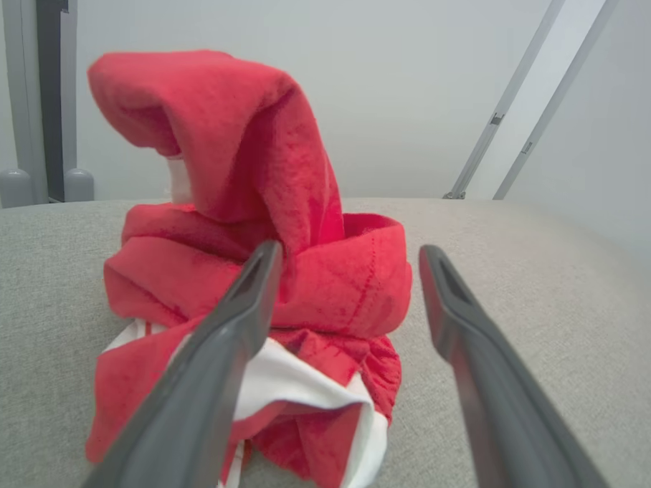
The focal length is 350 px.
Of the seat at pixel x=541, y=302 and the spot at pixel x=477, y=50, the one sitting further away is the spot at pixel x=477, y=50.
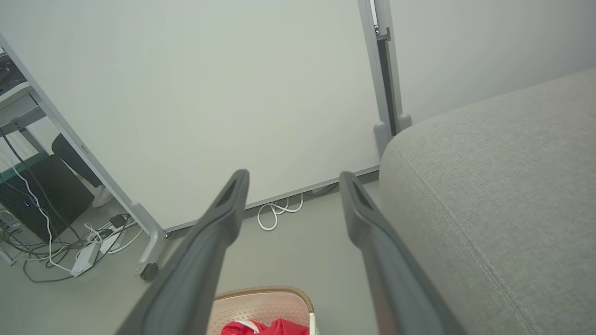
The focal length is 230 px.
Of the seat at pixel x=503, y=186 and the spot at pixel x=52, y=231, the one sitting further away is the spot at pixel x=52, y=231.
